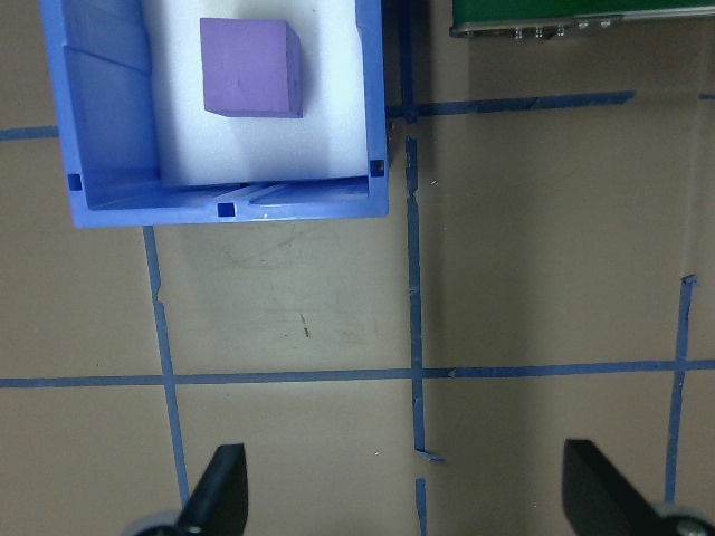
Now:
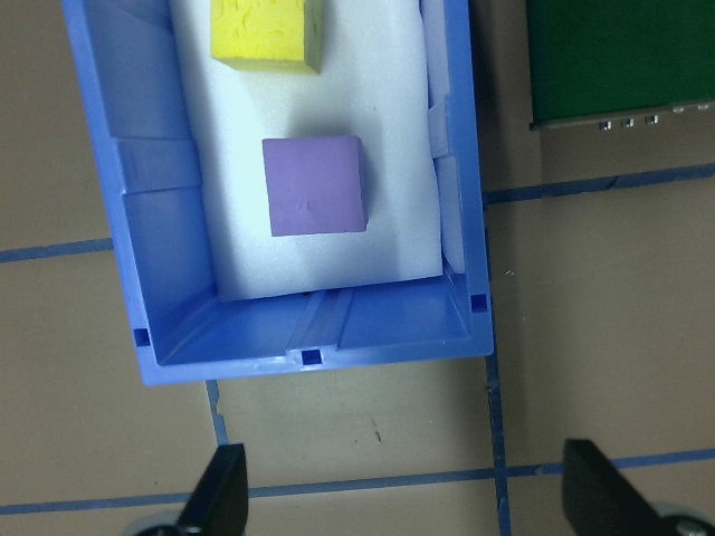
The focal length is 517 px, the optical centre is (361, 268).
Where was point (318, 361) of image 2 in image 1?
[232, 213]
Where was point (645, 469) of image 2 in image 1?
[547, 379]
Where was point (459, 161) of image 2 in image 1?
[365, 33]
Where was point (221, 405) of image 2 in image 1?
[162, 293]
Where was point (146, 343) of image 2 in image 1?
[79, 188]
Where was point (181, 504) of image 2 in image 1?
[119, 386]
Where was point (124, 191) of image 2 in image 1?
[65, 43]
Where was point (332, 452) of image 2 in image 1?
[263, 345]
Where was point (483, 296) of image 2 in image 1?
[381, 162]
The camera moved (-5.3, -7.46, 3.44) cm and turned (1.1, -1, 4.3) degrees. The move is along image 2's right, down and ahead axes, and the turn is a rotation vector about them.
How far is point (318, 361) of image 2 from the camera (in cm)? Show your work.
Same point in image 1: (232, 213)
Lens distortion: small
Corrected for the turn = (232, 213) rotated by (-1.1, 1, -4.3) degrees = (238, 233)
Disparity in y = 233 - 361 = -128 px
Pixels from centre = 233 - 268 = -35 px
Depth = (focal length * move down - pixels from centre * move ahead) / disparity = (517 * (-7.46) - (-35) * 3.44) / (-128) = (-3856.82 - (-120.4)) / (-128) = -3736.42 / (-128) = 29.2 cm
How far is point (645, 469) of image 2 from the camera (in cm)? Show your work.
Same point in image 1: (547, 379)
Lens distortion: small
Corrected for the turn = (547, 379) rotated by (-1.1, 1, -4.3) degrees = (566, 375)
Disparity in y = 375 - 469 = -94 px
Pixels from centre = 375 - 268 = 107 px
Depth = (focal length * move down - pixels from centre * move ahead) / disparity = (517 * (-7.46) - 107 * 3.44) / (-94) = (-3856.82 - 368.08) / (-94) = -4224.9 / (-94) = 44.9 cm
